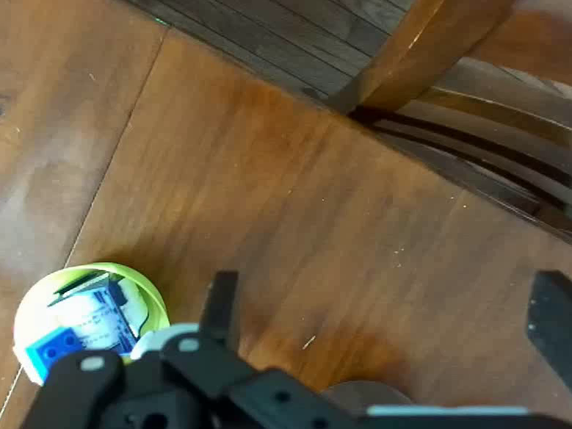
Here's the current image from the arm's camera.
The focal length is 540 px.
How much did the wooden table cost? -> The photo cannot show its price.
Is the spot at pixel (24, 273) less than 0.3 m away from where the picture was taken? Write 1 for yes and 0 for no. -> 0
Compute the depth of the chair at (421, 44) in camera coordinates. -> About 0.417 m.
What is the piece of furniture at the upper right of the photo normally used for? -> It is normally used for sitting on.
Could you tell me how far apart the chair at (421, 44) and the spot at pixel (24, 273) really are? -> About 0.373 m.
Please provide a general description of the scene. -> The photo looks down on a brown wooden surface with small light specks scattered across it. A yellow-green round container holding blue and white items is at the lower left, and part of a wooden chair is visible at the upper right above a floor of dark planks. Black parts of a gripper appear along the lower edge and at the right.
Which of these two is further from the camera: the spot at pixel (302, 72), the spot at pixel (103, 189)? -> The spot at pixel (302, 72).
